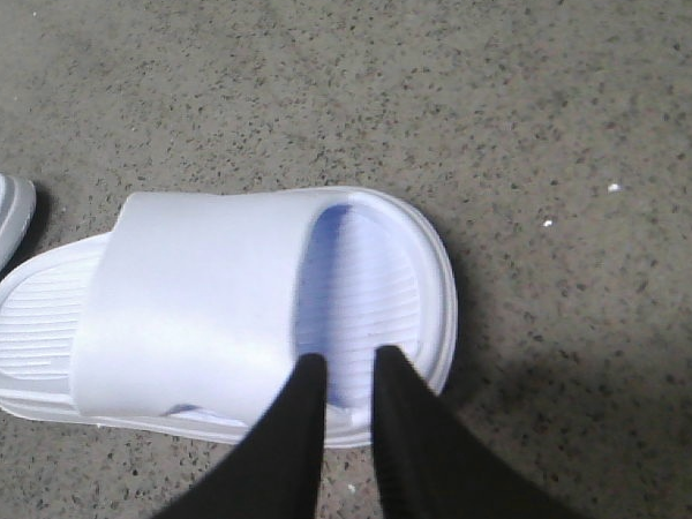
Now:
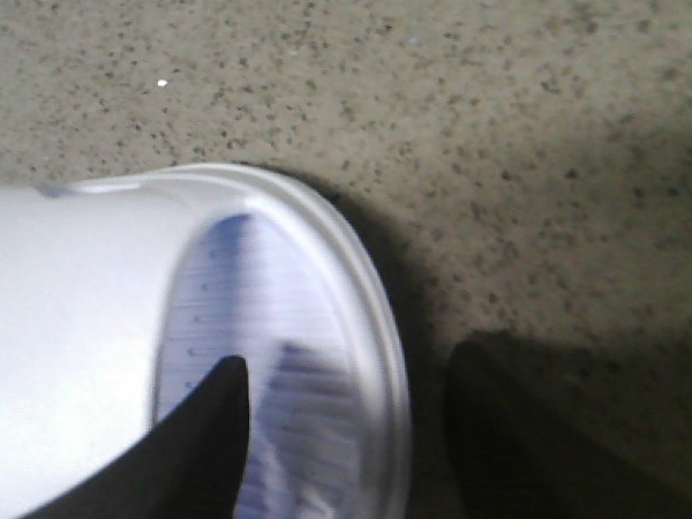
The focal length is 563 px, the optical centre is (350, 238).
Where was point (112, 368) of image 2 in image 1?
[273, 276]
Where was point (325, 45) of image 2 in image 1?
[394, 120]
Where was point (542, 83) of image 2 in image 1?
[533, 134]
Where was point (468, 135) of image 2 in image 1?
[488, 165]
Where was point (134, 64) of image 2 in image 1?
[257, 139]
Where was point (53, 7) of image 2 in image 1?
[196, 107]
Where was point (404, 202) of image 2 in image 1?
[447, 206]
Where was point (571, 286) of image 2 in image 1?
[556, 243]
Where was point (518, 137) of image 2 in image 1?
[520, 164]
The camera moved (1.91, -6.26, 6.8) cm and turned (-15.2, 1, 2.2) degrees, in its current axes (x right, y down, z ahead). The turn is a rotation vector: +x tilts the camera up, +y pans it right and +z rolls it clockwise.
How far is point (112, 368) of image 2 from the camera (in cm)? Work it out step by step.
In image 1: (273, 276)
Lens distortion: small
Corrected for the turn = (273, 276) rotated by (15.2, -1, -2.2) degrees = (260, 128)
Parallax in y = 128 − 368 = -240 px
Pixels from centre = 128 − 238 = -110 px
Depth = (focal length × move down − pixels from centre × move ahead) / parallax = (563 × (-6.26) − (-110) × 6.8) / (-240) = (-3524.38 − (-748)) / (-240) = -2776.38 / (-240) = 11.6 cm
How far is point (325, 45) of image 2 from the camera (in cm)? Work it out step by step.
In image 1: (394, 120)
Lens distortion: small
Corrected for the turn = (394, 120) rotated by (15.2, -1, -2.2) degrees = (380, -51)
Parallax in y = -51 − 45 = -96 px
Pixels from centre = -51 − 238 = -289 px
Depth = (focal length × move down − pixels from centre × move ahead) / parallax = (563 × (-6.26) − (-289) × 6.8) / (-96) = (-3524.38 − (-1965.2)) / (-96) = -1559.18 / (-96) = 16.2 cm
